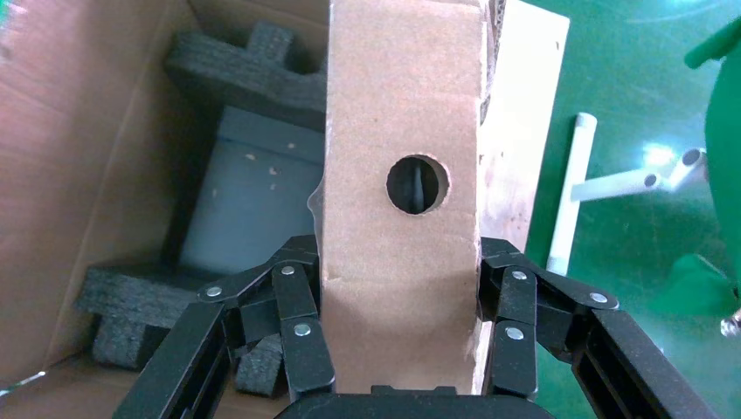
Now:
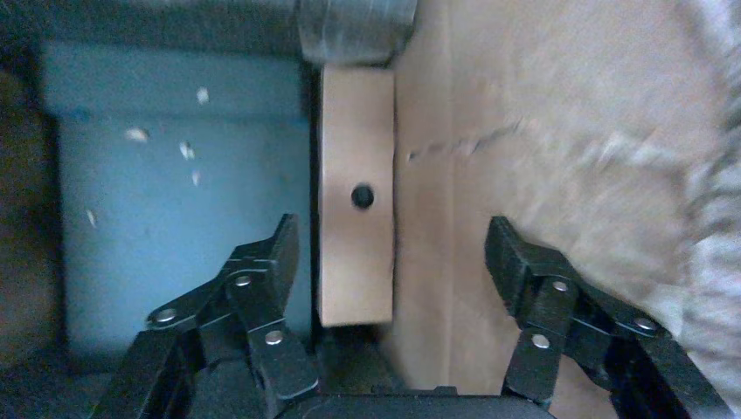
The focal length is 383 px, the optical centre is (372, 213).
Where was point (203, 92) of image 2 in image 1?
[292, 143]
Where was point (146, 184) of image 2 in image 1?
[246, 183]
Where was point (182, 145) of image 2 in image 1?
[271, 167]
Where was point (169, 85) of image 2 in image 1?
[275, 136]
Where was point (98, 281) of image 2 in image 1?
[205, 227]
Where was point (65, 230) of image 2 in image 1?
[200, 195]
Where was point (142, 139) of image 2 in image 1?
[252, 160]
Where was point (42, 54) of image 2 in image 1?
[223, 109]
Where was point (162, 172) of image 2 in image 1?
[257, 179]
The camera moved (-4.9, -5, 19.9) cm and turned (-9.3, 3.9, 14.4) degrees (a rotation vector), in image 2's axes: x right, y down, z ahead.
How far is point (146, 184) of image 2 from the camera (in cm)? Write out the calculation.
Same point in image 1: (246, 183)
Lens distortion: small
Corrected for the turn = (246, 183) rotated by (9.3, -3.9, -14.4) degrees = (202, 156)
Shift in x = 202 - 146 = 56 px
Pixels from centre = 202 - 372 = -170 px
Depth = (focal length · move right - pixels from centre · move ahead) / shift = (383 · (-4.9) - (-170) · 19.9) / 56 = (-1876.7 - (-3383)) / 56 = 1506.3 / 56 = 26.9 cm
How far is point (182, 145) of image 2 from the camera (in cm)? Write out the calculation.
Same point in image 1: (271, 167)
Lens distortion: small
Corrected for the turn = (271, 167) rotated by (9.3, -3.9, -14.4) degrees = (223, 133)
Shift in x = 223 - 182 = 41 px
Pixels from centre = 223 - 372 = -149 px
Depth = (focal length · move right - pixels from centre · move ahead) / shift = (383 · (-4.9) - (-149) · 19.9) / 41 = (-1876.7 - (-2965.1)) / 41 = 1088.4 / 41 = 26.5 cm
